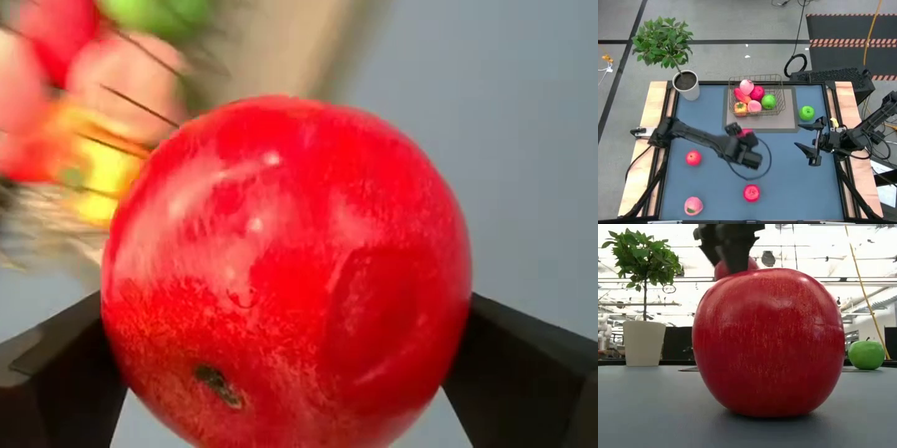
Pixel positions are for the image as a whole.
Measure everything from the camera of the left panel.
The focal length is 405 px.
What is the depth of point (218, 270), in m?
0.065
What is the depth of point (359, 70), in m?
0.265
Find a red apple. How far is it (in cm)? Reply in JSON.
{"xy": [289, 274], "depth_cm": 6.3}
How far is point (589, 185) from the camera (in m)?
0.202
